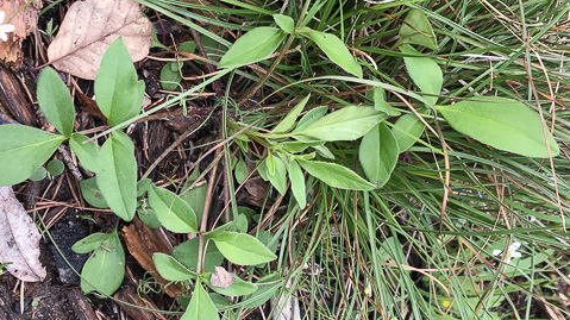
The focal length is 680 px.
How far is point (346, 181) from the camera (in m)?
0.219
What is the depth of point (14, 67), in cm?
23.5
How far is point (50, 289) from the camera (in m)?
0.242
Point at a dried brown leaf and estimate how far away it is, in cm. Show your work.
Location: (99, 33)
Endpoints: (48, 57), (142, 14)
Span in pixels = sqrt((142 - 48)^2 + (57 - 14)^2) = 103 px
True span ≈ 3.7 cm
Depth = focal length * true span / span in pixels = 680 * 3.7 / 103 = 24.4 cm
